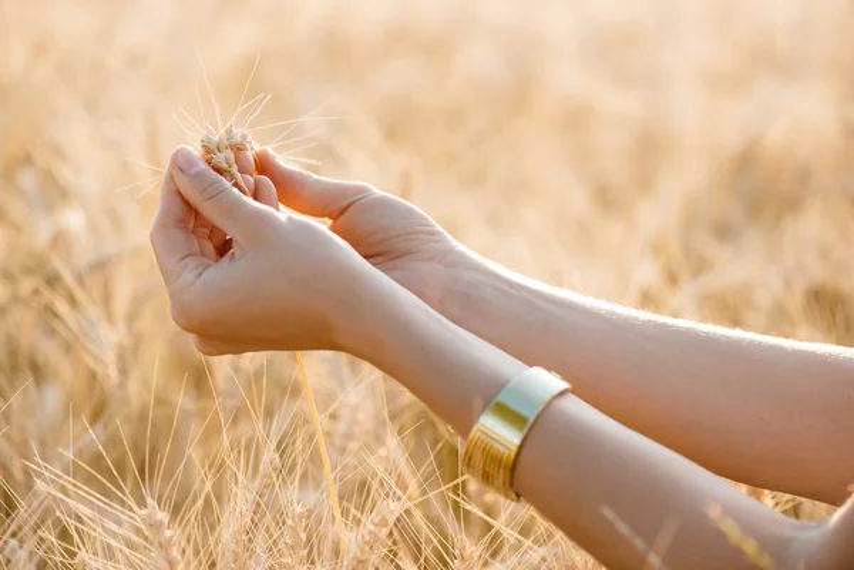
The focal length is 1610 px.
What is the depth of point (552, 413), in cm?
76.8
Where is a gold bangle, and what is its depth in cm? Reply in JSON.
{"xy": [508, 428], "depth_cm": 76.1}
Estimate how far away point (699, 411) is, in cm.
92.3
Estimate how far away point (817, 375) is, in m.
0.903
